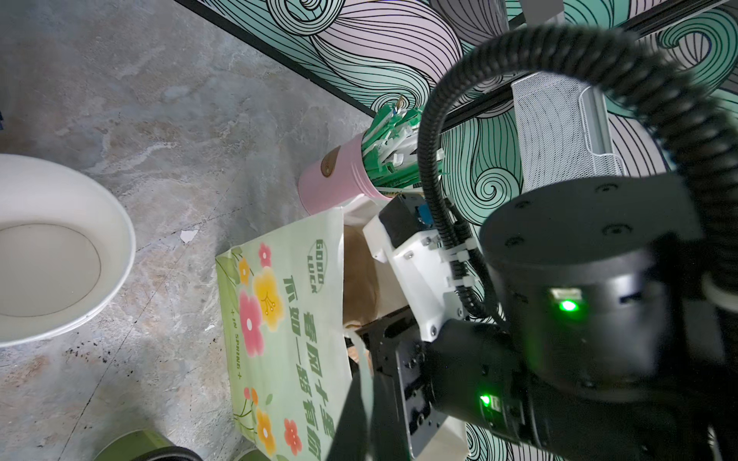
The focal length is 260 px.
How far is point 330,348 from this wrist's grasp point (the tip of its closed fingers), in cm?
6.7

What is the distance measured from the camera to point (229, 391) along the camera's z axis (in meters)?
0.33

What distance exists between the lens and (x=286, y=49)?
19.71 inches

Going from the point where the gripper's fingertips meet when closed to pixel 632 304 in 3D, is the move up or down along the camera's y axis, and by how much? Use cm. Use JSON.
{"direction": "up", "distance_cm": 3.4}

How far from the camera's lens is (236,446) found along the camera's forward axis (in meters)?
0.33

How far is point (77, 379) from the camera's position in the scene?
243 mm

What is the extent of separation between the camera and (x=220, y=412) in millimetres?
322

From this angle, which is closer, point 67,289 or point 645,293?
point 645,293

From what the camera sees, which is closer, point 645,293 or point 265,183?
point 645,293

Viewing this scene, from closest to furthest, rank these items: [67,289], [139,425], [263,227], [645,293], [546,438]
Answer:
[645,293], [546,438], [67,289], [139,425], [263,227]

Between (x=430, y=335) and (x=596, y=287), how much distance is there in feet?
0.32

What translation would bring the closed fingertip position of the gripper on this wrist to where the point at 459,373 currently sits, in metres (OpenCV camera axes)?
(0.055, 0.020, 0.050)

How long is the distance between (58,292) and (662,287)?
32.7cm

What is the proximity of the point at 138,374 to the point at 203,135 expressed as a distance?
281 millimetres

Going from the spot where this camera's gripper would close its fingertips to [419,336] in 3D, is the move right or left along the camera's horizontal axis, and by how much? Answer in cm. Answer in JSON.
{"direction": "right", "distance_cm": 3.5}

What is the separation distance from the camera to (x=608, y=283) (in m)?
0.07

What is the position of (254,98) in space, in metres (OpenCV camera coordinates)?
(-0.179, -0.213, 0.424)

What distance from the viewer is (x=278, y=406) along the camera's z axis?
22.8 cm

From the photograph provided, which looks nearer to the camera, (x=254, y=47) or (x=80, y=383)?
(x=80, y=383)

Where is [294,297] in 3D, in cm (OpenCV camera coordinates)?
(-4.9, 4.0, 18.3)

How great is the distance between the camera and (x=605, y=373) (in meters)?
0.08

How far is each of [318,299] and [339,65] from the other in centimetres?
54.9

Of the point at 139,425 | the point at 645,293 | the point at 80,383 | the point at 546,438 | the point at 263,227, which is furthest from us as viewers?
the point at 263,227

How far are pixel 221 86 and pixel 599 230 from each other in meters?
0.47

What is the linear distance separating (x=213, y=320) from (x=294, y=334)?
20.5 centimetres

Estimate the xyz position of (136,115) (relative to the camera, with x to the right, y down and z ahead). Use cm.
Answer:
(-27.0, -13.5, 30.7)

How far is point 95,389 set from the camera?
25.0 centimetres
